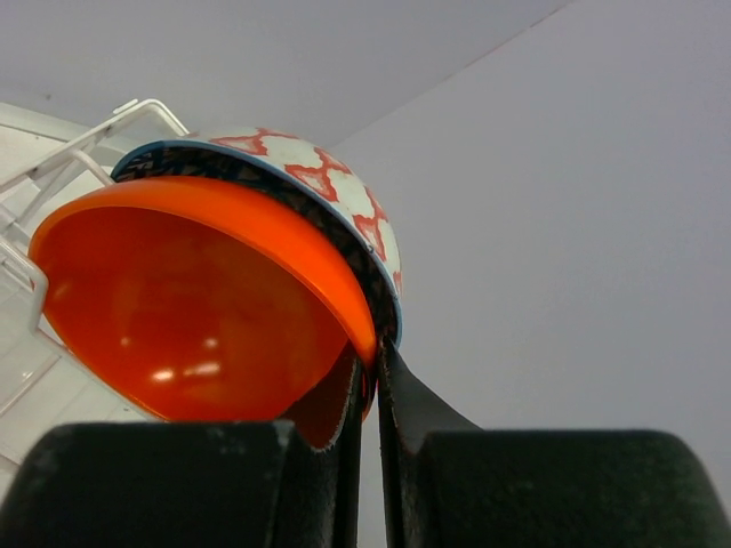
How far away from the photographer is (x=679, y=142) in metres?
0.352

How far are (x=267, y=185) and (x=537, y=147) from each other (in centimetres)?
35.6

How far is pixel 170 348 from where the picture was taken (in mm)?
177

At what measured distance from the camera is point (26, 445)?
12.49 inches

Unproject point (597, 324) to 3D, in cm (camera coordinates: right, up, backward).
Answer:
(18.9, -3.7, -37.9)

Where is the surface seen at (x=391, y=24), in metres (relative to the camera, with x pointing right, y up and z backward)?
(0.015, 0.226, -0.392)

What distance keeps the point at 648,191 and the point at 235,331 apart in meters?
0.344

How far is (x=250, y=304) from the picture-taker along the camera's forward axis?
18.2 centimetres

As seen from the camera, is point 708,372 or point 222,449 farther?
point 708,372

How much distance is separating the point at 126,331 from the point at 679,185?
1.284 ft

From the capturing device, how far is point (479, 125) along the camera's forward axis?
1.492ft

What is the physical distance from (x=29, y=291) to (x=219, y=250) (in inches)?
10.37

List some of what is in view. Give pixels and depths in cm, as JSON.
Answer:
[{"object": "plain orange-red bowl", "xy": [194, 308], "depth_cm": 17.8}, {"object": "blue-rimmed red-patterned bowl", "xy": [331, 183], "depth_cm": 13.3}]

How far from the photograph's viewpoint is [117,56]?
1.220 feet

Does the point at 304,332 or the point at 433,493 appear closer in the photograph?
the point at 433,493

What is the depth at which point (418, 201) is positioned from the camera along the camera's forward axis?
49.2 cm

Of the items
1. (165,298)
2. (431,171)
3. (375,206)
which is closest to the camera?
(375,206)

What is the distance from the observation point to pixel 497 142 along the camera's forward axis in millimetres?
442
